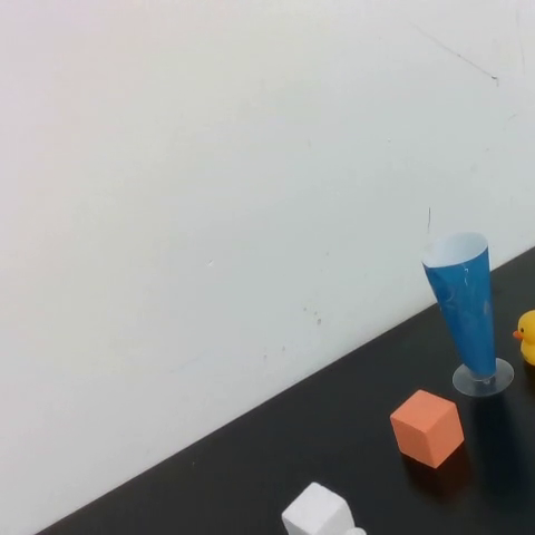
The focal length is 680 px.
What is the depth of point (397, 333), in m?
0.709
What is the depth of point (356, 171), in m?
0.657
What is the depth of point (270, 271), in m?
0.634
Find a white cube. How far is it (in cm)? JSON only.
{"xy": [318, 512], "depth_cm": 46.7}
